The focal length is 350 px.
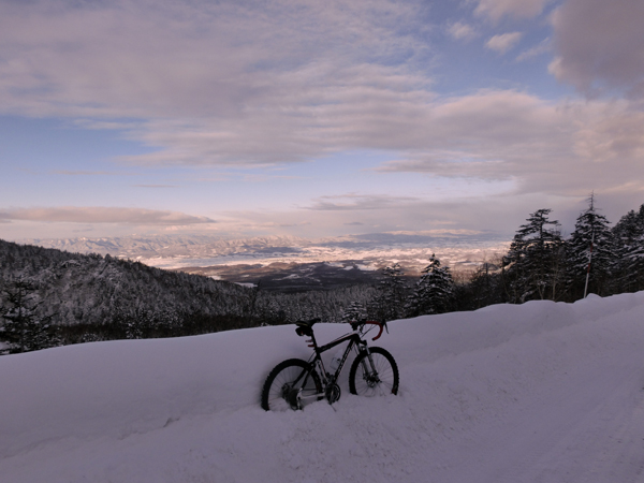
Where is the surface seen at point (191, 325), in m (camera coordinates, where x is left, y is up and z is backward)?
(22.99, -14.85, -61.19)

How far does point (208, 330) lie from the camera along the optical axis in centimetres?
5888

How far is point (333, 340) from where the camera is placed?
5.43m

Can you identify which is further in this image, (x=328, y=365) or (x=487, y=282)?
(x=487, y=282)

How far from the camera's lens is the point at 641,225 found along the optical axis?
160 ft

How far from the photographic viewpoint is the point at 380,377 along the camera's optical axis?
5570mm

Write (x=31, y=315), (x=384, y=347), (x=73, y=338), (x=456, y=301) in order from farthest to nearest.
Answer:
1. (x=73, y=338)
2. (x=456, y=301)
3. (x=31, y=315)
4. (x=384, y=347)

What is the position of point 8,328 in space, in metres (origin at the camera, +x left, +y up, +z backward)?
(18.33, -5.11, -20.27)

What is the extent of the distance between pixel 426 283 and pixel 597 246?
20.6m

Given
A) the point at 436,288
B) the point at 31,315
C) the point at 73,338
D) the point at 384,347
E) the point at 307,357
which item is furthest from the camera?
the point at 73,338

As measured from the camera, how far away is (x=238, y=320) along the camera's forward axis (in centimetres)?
7038

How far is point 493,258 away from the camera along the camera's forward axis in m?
48.4

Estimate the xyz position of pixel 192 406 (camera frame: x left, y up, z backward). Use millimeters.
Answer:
(1466, -1868, -3936)

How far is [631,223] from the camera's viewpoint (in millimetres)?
52250

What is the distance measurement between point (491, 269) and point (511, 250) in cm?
1109

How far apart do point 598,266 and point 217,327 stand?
50.9 m

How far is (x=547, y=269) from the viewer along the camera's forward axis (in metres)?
36.2

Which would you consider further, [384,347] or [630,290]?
[630,290]

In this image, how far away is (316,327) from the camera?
574 centimetres

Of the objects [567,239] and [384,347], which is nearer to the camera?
[384,347]

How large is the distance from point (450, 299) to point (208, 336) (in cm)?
3208

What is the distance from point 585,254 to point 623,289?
6.05 m

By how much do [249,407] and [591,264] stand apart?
43008 mm
